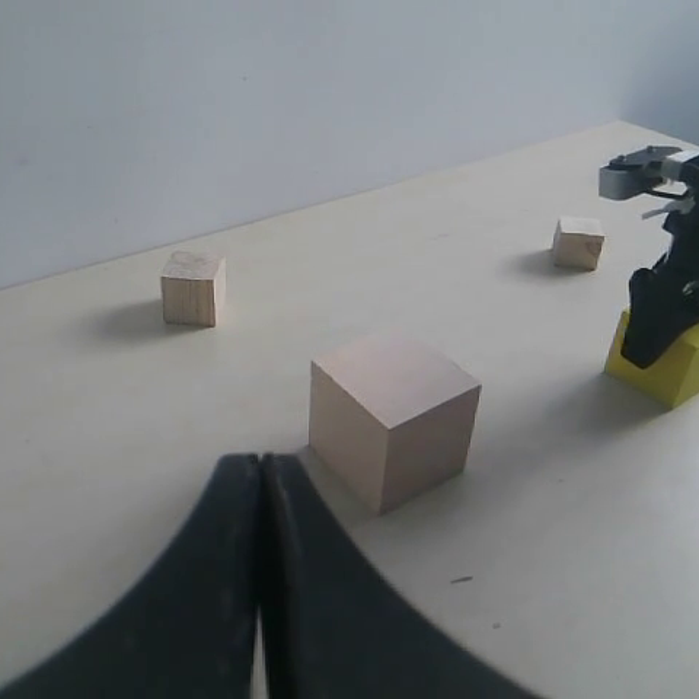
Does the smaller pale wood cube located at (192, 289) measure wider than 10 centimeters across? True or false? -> false
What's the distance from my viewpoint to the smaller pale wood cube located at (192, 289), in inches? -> That's 25.1 inches.
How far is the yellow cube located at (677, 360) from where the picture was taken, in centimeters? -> Somewhere near 53.7 centimeters.
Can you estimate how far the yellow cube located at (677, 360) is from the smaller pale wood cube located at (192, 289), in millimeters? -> It's about 387 millimeters.
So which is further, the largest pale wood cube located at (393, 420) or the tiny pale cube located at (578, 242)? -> The tiny pale cube is the more distant one.
